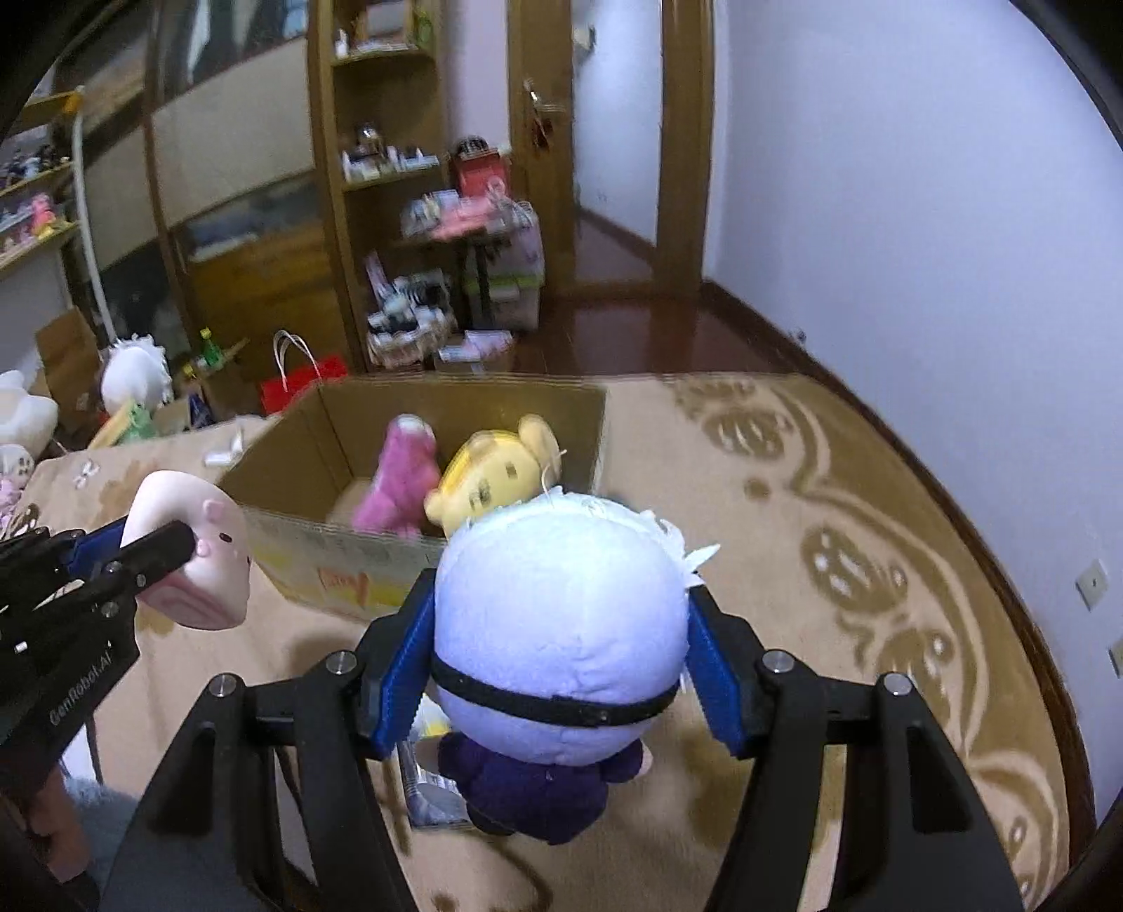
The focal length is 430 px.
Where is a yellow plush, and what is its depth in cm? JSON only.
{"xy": [497, 470], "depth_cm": 28.3}
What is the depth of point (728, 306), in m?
1.854
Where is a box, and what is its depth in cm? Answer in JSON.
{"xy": [302, 476], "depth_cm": 31.1}
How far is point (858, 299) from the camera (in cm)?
106.4
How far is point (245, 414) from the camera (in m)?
1.103
